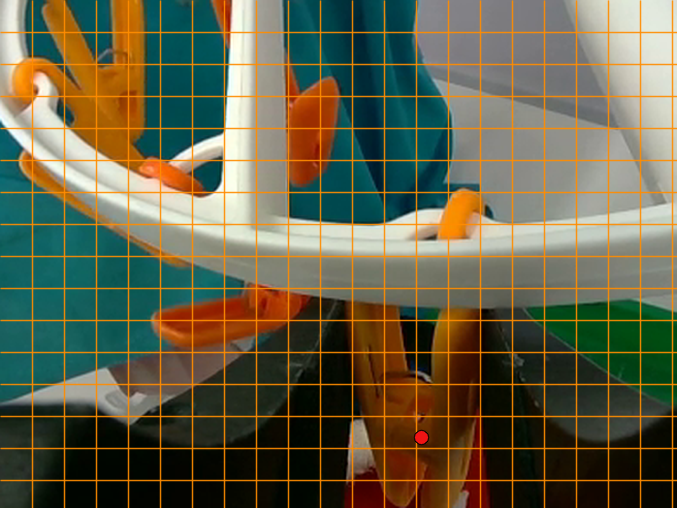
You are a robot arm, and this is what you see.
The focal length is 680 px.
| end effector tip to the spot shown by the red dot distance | 1.4 inches. |
